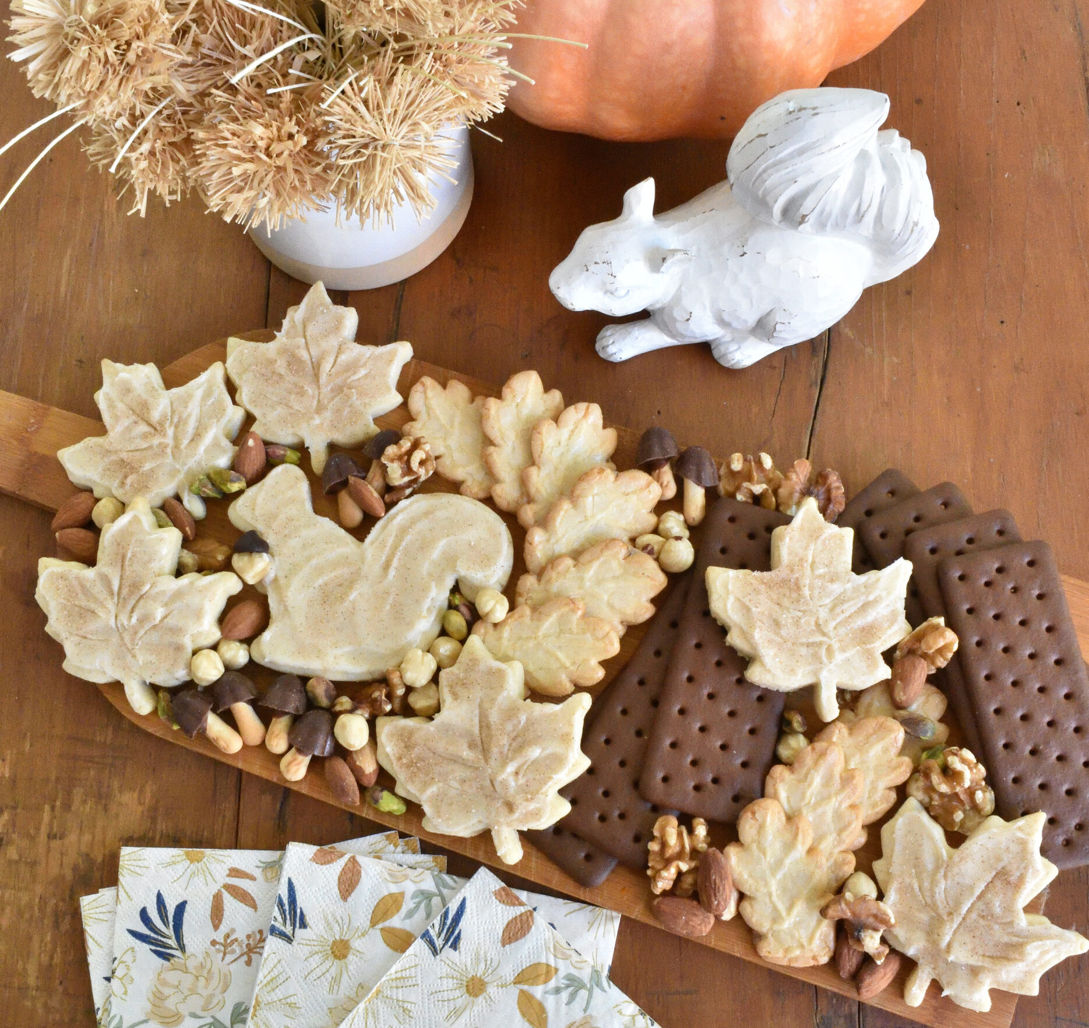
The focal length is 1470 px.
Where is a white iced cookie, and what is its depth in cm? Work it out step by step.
Position in the image: (366, 577)
Opposite edges: (268, 590), (512, 553)
Apparent size = √((512 − 268)² + (590 − 553)²) = 247 px
Real size ≈ 9.9 cm
Distance = focal length × real size / apparent size = 1470 × 9.9 / 247 = 58.9 cm
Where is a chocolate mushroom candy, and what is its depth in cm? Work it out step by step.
Position in the image: (696, 481)
Opposite edges: (695, 524), (697, 447)
Apparent size = √((697 − 695)² + (524 − 447)²) = 77 px
Real size ≈ 3.2 cm
Distance = focal length × real size / apparent size = 1470 × 3.2 / 77 = 61.1 cm
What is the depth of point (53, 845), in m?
0.610
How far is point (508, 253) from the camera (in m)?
0.675
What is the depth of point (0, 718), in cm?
62.3
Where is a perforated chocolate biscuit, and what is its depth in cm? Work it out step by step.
Position in the image: (714, 687)
Opposite edges: (700, 816), (735, 500)
Apparent size = √((735 − 700)² + (816 − 500)²) = 318 px
Real size ≈ 12.3 cm
Distance = focal length × real size / apparent size = 1470 × 12.3 / 318 = 56.9 cm
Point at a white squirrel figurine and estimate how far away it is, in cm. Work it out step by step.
Position in the image: (761, 235)
Opposite edges: (568, 307), (922, 157)
Apparent size = √((922 − 568)² + (307 − 157)²) = 384 px
Real size ≈ 15.0 cm
Distance = focal length × real size / apparent size = 1470 × 15.0 / 384 = 57.4 cm
